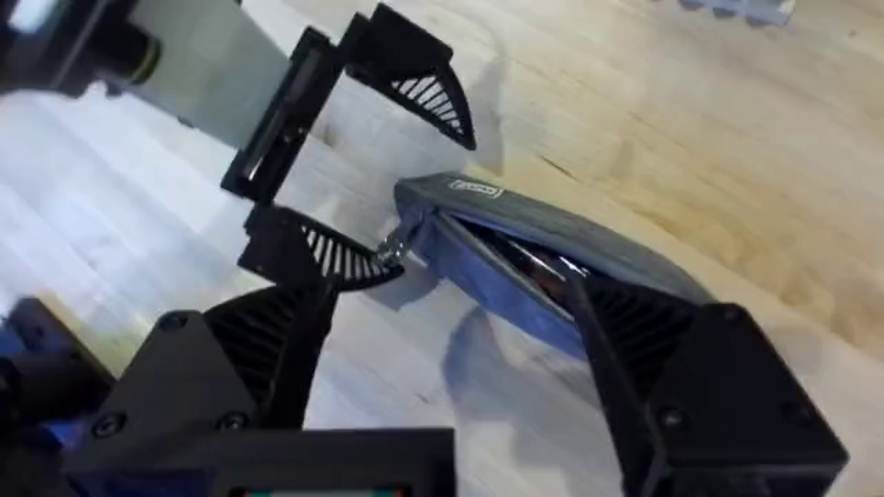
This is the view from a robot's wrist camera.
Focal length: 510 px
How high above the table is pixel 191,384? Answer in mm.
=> 311 millimeters
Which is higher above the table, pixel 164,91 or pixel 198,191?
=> pixel 164,91
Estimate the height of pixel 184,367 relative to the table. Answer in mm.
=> 308 millimeters
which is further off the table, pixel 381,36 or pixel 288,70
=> pixel 288,70
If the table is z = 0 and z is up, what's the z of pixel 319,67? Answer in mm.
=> 164 millimeters
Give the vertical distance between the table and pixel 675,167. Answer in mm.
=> 0 millimeters
